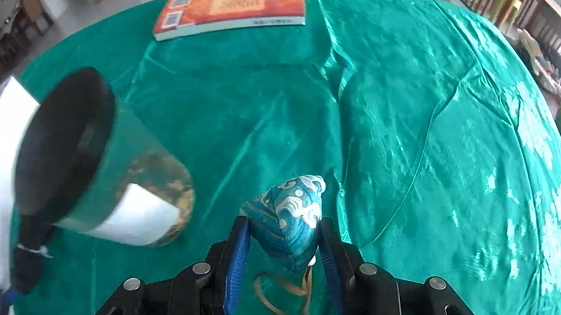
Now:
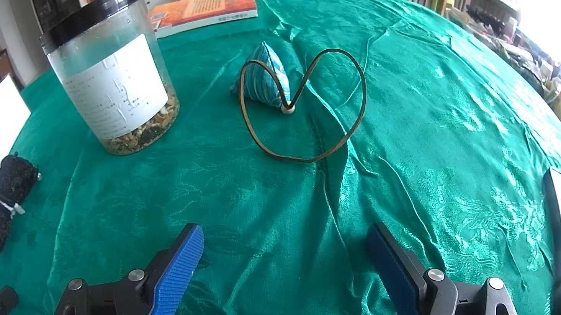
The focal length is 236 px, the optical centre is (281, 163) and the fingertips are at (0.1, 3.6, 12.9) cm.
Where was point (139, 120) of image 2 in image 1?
[152, 237]
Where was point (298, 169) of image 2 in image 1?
out of view
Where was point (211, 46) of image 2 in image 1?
[240, 81]
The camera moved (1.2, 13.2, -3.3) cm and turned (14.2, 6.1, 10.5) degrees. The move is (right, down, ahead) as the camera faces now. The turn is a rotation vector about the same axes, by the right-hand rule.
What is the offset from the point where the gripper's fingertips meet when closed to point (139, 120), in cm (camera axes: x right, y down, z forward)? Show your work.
In image 1: (152, 237)
Lens distortion: too large to triangulate
Depth by eye ≈ 14.5 cm
Right of the camera ≈ -10.2 cm
Down from the camera ≈ -3.1 cm
From the fingertips = (right, down, depth) − fingertips = (-10.2, -3.1, 14.5) − (0.1, 3.6, 12.9) = (-10.3, -6.7, 1.6) cm
Between the fingers? no
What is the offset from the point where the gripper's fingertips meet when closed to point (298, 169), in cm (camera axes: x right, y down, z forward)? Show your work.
In image 1: out of view, so can't triangulate
Depth by eye ≈ 14.2 cm
Right of the camera = (x − centre x) × depth ÷ focal length = (298 − 281) × 14.2 ÷ 236 = 1.0 cm
Down from the camera = (y − centre y) × depth ÷ focal length = (169 − 163) × 14.2 ÷ 236 = 0.4 cm
From the fingertips = (right, down, depth) − fingertips = (1.0, 0.4, 14.2) − (0.1, 3.6, 12.9) = (0.9, -3.2, 1.3) cm
Between the fingers? no
